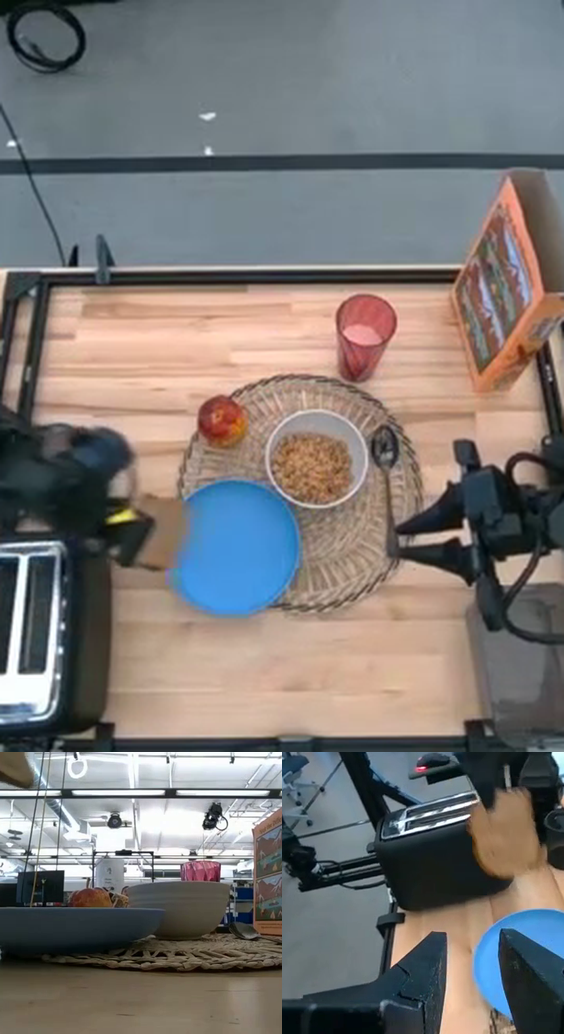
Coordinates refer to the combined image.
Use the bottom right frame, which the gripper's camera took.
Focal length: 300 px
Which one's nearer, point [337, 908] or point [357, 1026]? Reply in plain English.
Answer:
The closer one is point [357, 1026].
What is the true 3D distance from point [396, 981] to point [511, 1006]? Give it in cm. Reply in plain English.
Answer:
Roughly 4.3 cm in a straight line.
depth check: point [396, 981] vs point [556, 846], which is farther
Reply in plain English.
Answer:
It's point [556, 846].
